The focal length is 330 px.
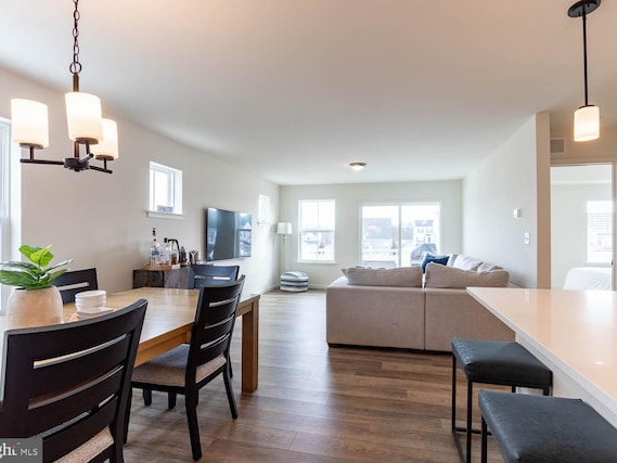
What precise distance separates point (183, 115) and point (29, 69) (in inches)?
46.0

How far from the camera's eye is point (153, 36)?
6.48 feet

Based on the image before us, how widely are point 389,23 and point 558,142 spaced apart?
9.97ft

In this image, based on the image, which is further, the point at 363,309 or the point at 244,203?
the point at 244,203

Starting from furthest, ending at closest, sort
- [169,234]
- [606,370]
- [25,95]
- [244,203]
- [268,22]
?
[244,203] → [169,234] → [25,95] → [268,22] → [606,370]

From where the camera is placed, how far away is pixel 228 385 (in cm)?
215

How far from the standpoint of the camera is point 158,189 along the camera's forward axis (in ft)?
13.5

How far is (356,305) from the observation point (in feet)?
11.5

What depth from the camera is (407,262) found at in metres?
7.16

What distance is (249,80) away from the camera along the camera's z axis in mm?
2544

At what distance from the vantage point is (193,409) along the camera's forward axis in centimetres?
177

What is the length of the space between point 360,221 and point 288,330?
3.85 m

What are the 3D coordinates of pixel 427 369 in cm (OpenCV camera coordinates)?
(108, 125, 296)

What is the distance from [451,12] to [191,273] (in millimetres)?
2653

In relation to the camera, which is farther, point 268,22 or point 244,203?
point 244,203

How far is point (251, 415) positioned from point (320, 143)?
3.18m

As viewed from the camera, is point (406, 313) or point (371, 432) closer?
point (371, 432)

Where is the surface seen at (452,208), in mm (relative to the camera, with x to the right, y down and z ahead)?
(3063, -483, 6917)

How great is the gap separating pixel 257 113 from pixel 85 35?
1.50m

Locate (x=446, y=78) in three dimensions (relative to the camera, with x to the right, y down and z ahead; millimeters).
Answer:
(1044, -1158, 2469)

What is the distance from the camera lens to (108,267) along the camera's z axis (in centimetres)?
328

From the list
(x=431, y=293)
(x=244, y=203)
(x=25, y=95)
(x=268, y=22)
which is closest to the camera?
(x=268, y=22)

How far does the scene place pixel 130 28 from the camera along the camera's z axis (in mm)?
1902
